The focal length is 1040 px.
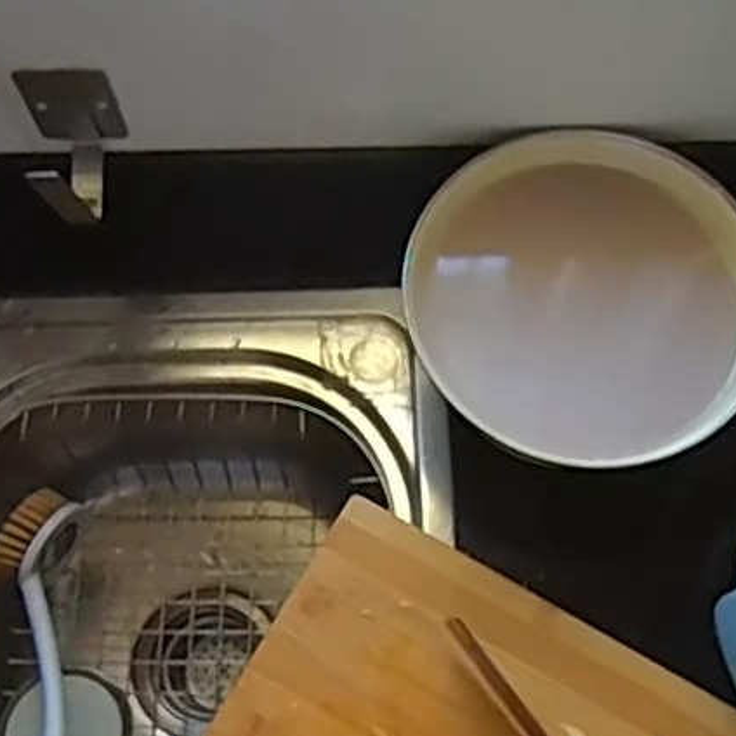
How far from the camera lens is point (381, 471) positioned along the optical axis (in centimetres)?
65.8

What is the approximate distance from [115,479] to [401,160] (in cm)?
36.4

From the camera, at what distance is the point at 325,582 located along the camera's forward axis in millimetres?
597

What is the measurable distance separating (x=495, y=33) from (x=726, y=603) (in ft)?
1.264

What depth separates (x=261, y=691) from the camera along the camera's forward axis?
574 mm

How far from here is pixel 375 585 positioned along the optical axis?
1.955 ft

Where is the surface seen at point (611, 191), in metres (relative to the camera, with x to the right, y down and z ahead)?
(0.200, -0.143, 0.854)

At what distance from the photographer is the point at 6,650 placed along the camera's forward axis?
0.711m

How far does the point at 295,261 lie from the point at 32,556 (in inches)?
14.48

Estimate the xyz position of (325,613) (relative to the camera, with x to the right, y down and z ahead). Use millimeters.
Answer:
(-24, 140, 589)

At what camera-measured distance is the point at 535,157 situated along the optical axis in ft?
1.951

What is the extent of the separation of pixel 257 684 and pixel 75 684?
15.7 cm

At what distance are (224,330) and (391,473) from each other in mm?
144

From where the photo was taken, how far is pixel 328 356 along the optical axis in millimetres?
674

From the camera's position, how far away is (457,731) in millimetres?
559

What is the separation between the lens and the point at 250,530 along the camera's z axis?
2.571 feet

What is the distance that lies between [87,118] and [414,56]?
0.213 m

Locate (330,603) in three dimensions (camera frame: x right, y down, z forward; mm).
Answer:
(-21, 134, 592)
